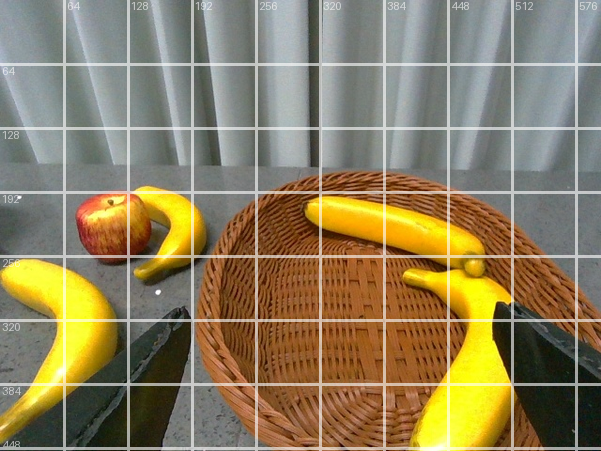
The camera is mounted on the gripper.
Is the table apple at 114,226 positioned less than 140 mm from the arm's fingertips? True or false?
False
